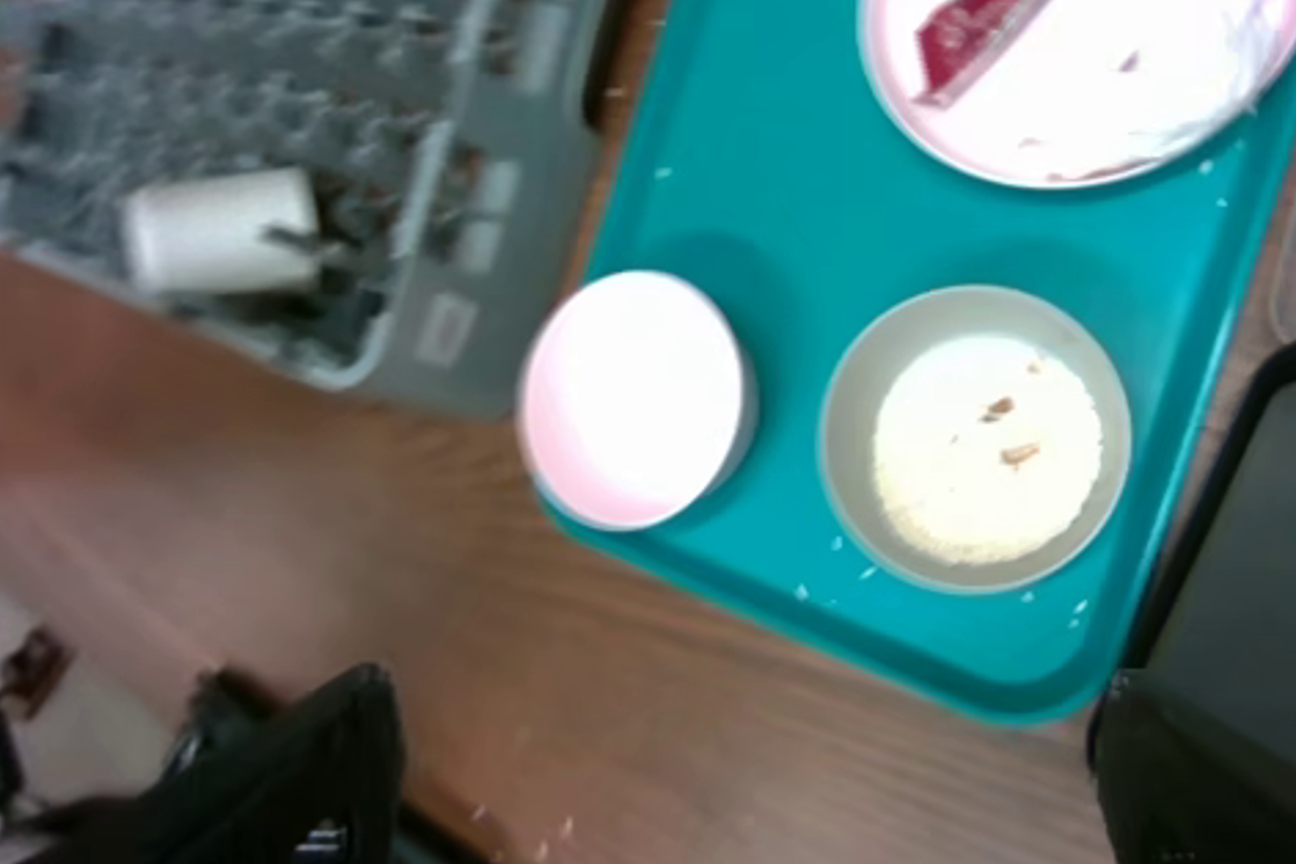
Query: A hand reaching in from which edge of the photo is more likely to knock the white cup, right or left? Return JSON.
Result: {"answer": "left"}
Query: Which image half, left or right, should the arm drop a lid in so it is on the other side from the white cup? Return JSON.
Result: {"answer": "right"}
